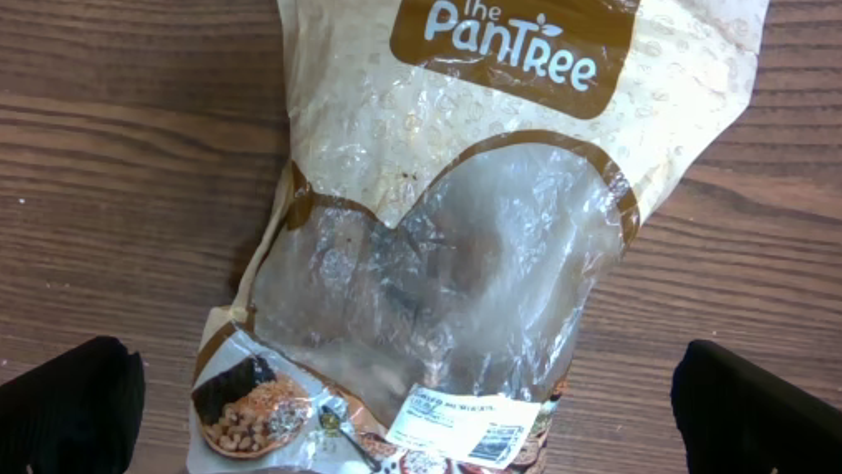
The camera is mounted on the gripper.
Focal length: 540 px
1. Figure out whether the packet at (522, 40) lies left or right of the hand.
Right!
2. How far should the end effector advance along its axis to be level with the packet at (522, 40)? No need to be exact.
Approx. 9 centimeters.
